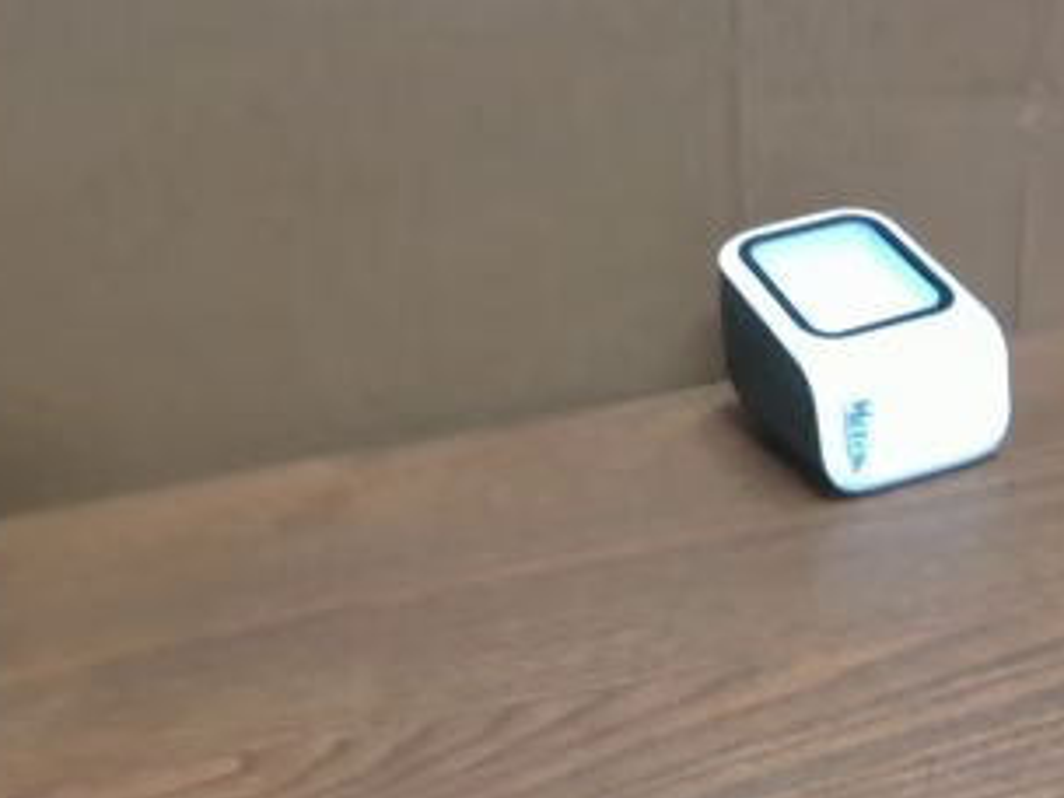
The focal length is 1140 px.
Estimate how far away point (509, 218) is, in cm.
57.9
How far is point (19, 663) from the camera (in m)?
0.49
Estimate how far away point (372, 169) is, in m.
0.56
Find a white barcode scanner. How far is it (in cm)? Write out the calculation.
Pixel: (862, 341)
Edges: (729, 380), (991, 315)
Apparent size = √((991 − 729)² + (380 − 315)²) = 270 px
Physical size ≈ 12.1 cm
Depth = focal length × physical size / apparent size = 1140 × 12.1 / 270 = 51.1 cm
